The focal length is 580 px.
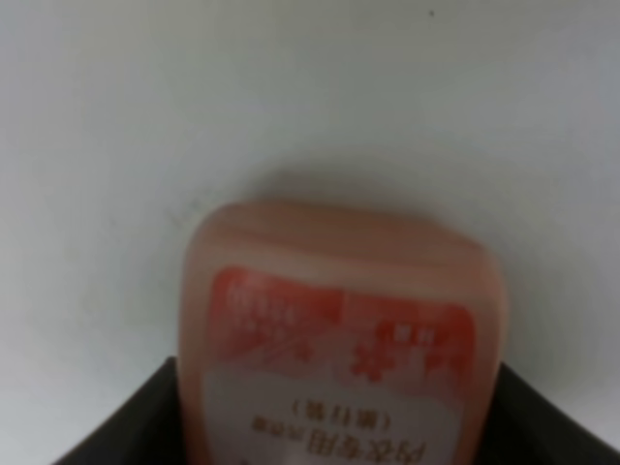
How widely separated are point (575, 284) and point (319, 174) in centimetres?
6.0

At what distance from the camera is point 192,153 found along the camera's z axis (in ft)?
0.409

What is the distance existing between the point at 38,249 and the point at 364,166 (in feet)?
0.243

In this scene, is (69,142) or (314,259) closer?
(314,259)

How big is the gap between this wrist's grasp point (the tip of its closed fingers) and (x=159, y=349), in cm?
4.1

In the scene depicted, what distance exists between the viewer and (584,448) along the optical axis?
0.265 ft

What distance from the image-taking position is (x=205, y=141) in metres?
0.124

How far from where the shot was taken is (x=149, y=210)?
0.127 meters

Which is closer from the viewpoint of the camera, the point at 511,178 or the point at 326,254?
the point at 326,254

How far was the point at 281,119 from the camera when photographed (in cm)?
12.2

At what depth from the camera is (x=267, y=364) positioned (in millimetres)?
93

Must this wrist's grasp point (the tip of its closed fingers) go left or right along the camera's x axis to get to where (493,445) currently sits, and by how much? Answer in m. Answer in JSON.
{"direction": "right", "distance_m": 0.026}

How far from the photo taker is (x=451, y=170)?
0.402 ft

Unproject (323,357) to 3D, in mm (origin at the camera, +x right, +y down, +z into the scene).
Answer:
(2, 19, 91)

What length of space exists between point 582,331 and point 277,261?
75 millimetres

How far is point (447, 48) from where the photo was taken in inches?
4.64

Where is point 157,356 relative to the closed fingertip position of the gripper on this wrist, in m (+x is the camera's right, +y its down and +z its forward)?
(-0.039, -0.003, 0.014)

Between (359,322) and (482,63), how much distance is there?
6.2 cm

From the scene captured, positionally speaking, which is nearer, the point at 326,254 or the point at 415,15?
the point at 326,254

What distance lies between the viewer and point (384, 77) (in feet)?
0.393

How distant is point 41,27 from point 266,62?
47 millimetres

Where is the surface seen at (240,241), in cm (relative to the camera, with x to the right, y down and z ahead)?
(-1.1, 0.1, 9.6)

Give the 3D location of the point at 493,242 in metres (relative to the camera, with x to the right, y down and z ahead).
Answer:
(0.039, 0.001, 0.125)
